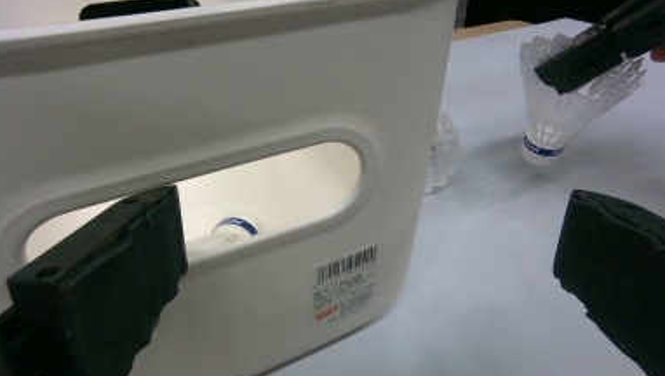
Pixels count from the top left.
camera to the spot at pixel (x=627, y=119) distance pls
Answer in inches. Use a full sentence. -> The camera sees the spot at pixel (x=627, y=119) at a depth of 13.5in.
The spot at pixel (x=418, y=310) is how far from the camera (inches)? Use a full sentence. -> The spot at pixel (x=418, y=310) sits 7.5in from the camera.
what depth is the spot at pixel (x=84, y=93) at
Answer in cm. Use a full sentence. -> The spot at pixel (x=84, y=93) is at a depth of 8.0cm.
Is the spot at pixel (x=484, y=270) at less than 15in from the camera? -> Yes
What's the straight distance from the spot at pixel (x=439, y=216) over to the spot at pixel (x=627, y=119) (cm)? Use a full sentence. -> Measured point to point, the spot at pixel (x=439, y=216) and the spot at pixel (x=627, y=119) are 23.8cm apart.
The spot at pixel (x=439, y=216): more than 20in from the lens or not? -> No
